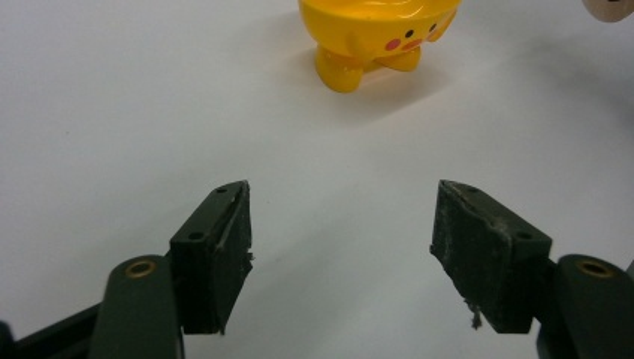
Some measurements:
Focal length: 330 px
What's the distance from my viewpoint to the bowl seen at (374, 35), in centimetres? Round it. That's 18cm.
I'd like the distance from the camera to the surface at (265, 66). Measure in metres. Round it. 0.22m from the camera.
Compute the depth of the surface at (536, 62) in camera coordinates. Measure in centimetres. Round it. Looks like 31cm.
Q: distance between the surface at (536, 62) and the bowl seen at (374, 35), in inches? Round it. Close to 9in.
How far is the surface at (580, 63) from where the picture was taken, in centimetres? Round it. The depth is 33cm.
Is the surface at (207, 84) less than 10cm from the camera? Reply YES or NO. NO
